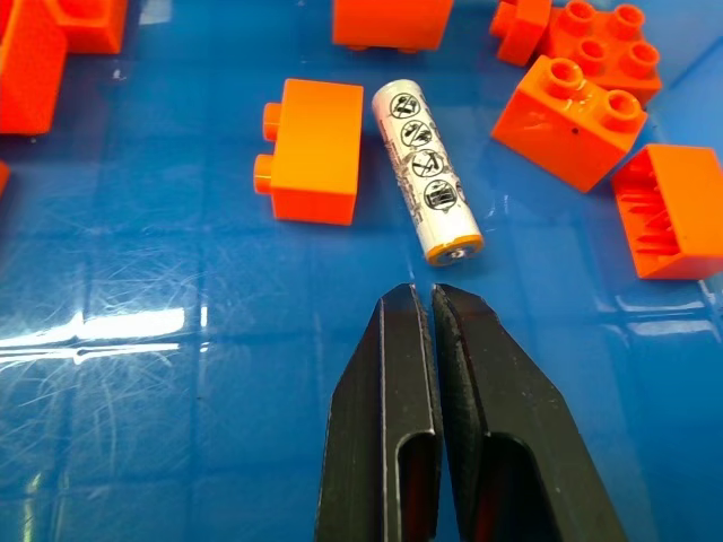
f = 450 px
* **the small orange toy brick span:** 38 millimetres
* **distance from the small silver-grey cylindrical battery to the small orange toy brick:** 29 millimetres
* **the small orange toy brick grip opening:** 21 millimetres
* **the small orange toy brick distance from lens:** 110 millimetres
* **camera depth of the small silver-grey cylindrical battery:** 118 millimetres
